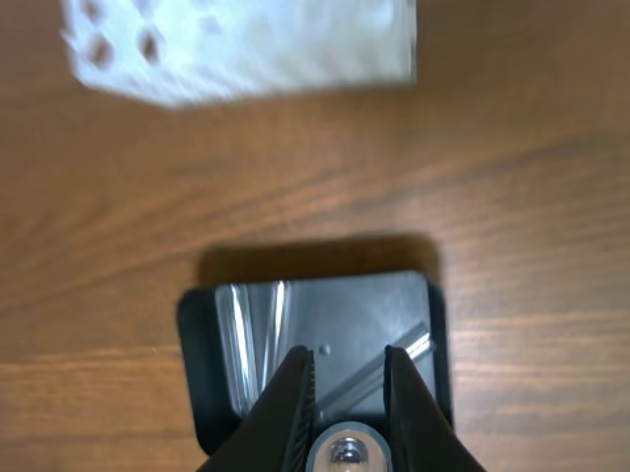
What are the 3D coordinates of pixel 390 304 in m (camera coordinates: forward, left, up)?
(0.311, -0.056, -0.050)

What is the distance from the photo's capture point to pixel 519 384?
0.30 meters

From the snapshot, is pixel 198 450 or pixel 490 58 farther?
pixel 198 450

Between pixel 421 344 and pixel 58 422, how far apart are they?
1.078 feet

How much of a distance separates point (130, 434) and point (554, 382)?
348 mm

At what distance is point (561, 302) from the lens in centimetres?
28.6

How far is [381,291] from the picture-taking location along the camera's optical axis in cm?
31.2

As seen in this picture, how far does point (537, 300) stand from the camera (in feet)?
0.95

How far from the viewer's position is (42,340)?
0.39 meters

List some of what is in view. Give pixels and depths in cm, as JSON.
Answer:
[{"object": "tray", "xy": [194, 380], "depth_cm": 31.2}]

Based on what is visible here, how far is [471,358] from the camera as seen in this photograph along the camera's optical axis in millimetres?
305

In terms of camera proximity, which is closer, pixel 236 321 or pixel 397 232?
pixel 397 232

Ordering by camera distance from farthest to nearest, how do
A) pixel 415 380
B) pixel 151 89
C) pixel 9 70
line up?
1. pixel 9 70
2. pixel 151 89
3. pixel 415 380

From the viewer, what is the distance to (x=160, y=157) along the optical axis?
1.121 feet

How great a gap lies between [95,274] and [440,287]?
0.28 metres

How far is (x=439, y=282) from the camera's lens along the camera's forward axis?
0.30m

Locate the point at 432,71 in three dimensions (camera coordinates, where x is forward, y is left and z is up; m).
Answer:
(0.288, -0.081, 0.113)

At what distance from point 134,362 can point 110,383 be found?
3.1 cm
